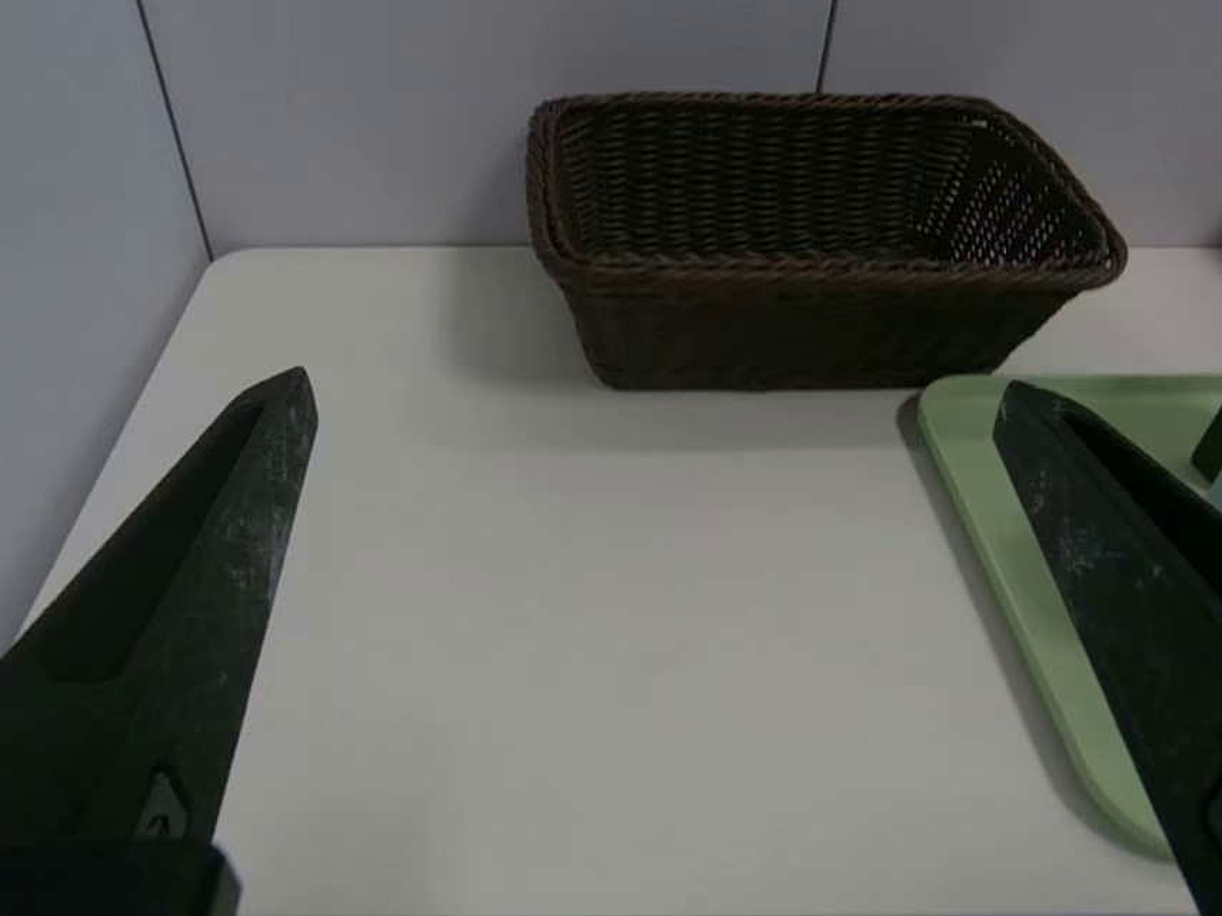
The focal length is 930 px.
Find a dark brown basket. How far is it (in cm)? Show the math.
Pixel: (719, 277)
Endpoints: (533, 241), (1122, 241)
Span in pixels = 1122 - 533 = 589 px
Physical span ≈ 28.9 cm
Depth = focal length * physical span / span in pixels = 930 * 28.9 / 589 = 45.6 cm
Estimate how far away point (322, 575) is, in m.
0.418
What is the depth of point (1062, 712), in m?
0.355
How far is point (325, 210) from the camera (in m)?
0.615
